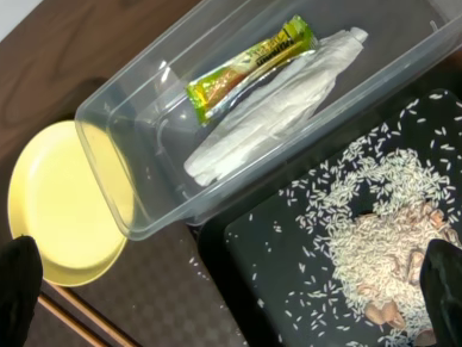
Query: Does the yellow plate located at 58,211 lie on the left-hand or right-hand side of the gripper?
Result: From what I can see, left.
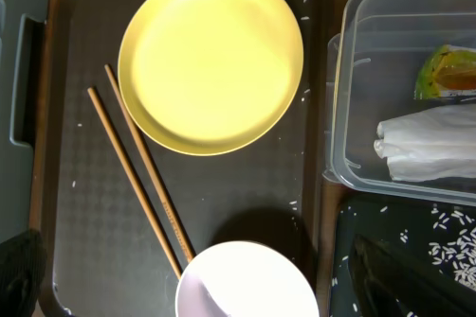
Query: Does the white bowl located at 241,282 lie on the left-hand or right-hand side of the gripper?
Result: From what I can see, right.
